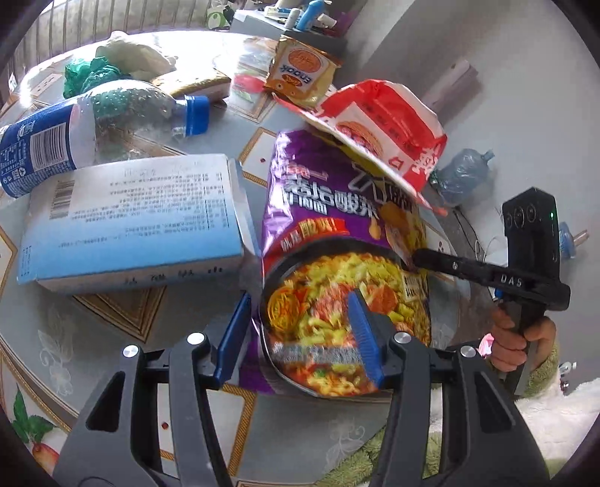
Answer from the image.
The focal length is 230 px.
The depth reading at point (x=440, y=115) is 129.7 cm.
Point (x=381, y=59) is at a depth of 103.8 cm.
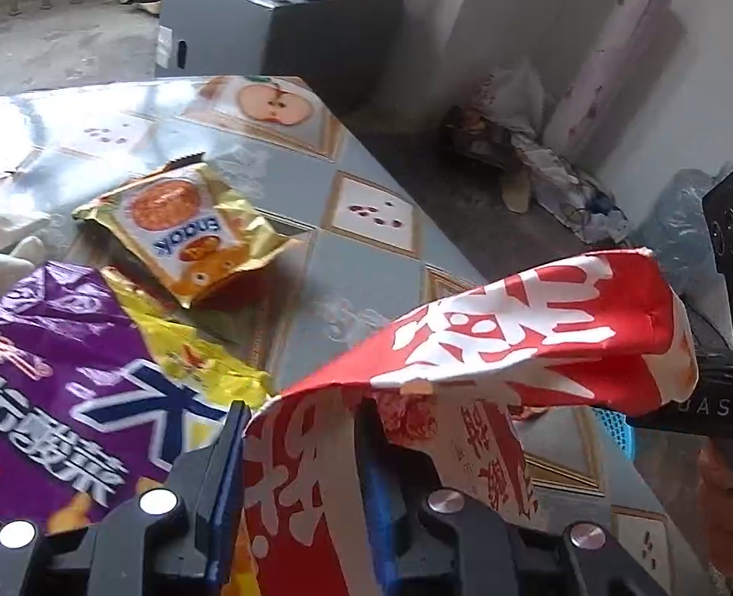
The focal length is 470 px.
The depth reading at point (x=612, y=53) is 119.9 cm.
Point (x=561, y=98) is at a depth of 142.7 cm.
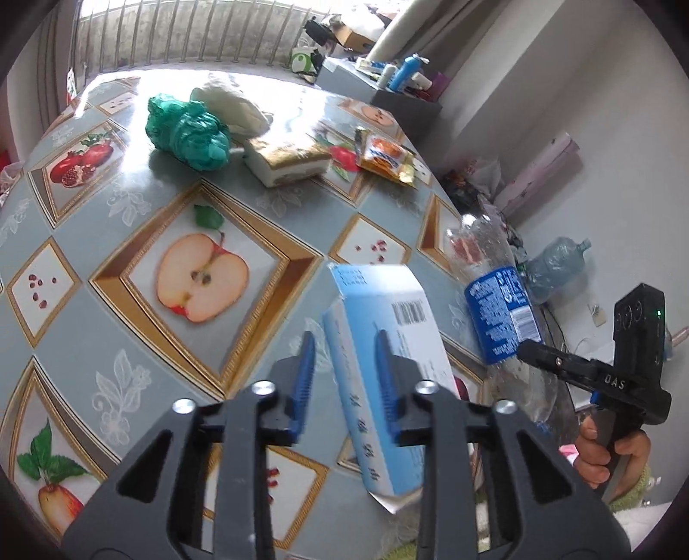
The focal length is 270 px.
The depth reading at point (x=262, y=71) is 149.1 cm.
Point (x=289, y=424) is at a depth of 6.5 cm.
